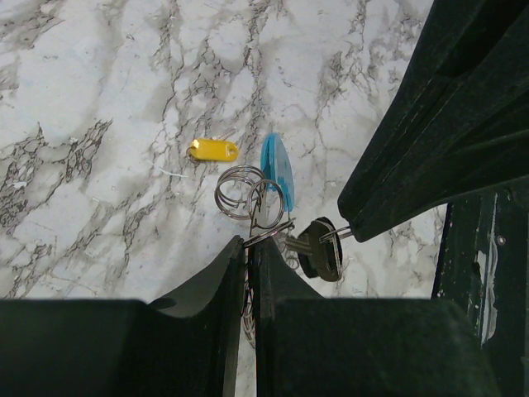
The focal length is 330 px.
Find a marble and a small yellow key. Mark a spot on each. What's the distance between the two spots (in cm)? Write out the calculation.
Marble: pixel (112, 83), depth ~ 31.3 cm
Small yellow key: pixel (202, 149), depth ~ 31.4 cm
Gap in the image plane ~ 10.9 cm
Depth gap = 31.4 - 31.3 = 0.1 cm
Distance = sqrt(gap in the image plane**2 + depth gap**2) = sqrt(10.9**2 + 0.1**2) = 10.9 cm
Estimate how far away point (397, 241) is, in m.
0.361
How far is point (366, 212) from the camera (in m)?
0.098
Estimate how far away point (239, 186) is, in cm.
32.0
